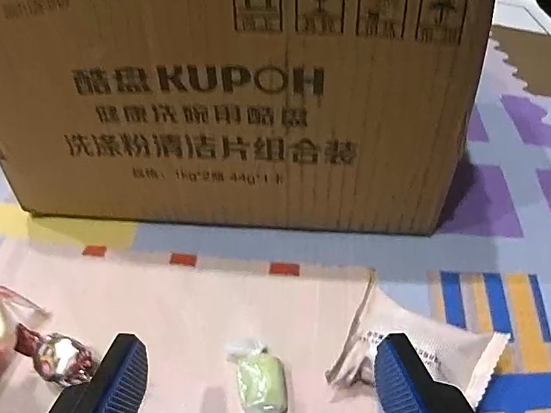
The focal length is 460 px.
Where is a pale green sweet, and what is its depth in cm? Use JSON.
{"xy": [260, 372], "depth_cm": 17.2}
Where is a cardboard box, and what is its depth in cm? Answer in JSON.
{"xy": [247, 56], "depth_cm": 16.1}
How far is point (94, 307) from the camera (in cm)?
20.7
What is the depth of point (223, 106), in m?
0.180
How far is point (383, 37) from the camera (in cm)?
14.9
